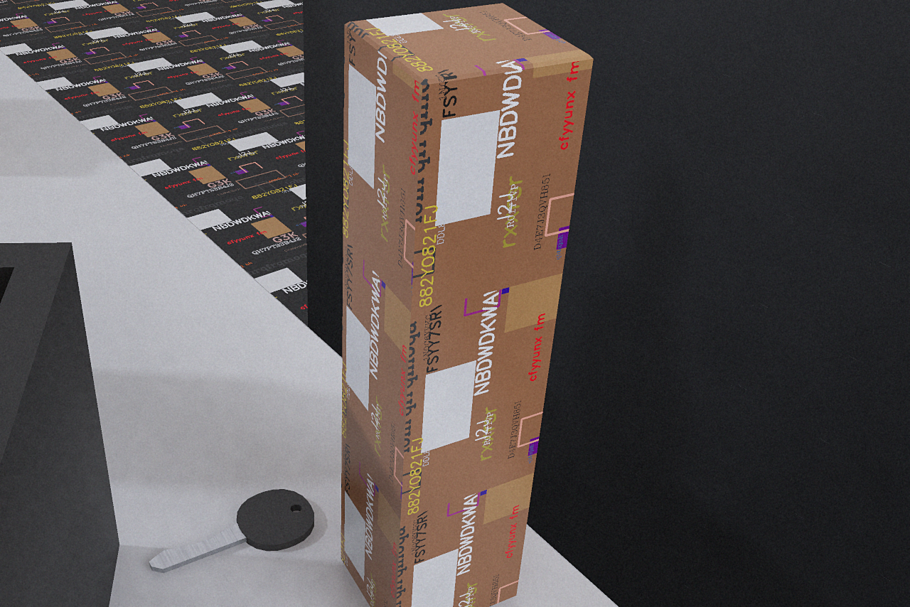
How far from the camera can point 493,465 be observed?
0.31 metres

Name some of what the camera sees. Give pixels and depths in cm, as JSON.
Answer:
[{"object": "box", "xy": [450, 292], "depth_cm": 26.7}]

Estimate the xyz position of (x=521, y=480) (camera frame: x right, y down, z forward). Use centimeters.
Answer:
(2.0, 5.4, 32.3)

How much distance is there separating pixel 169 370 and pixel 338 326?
0.69m

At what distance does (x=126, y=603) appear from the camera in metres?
0.34

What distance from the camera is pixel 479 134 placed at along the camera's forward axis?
0.804 ft

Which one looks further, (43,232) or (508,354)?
(43,232)

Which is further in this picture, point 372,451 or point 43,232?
point 43,232

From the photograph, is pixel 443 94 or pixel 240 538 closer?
pixel 443 94

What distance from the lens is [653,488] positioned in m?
0.81

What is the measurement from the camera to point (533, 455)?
0.32 meters

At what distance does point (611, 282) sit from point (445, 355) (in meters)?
0.51

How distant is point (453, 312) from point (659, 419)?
534 mm

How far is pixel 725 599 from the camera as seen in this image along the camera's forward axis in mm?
781

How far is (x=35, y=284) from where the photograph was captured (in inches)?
10.94

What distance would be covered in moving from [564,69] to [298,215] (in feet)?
5.30

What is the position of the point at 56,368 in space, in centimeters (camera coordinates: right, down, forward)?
(-10.3, 1.7, 27.5)

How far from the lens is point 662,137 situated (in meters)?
0.69
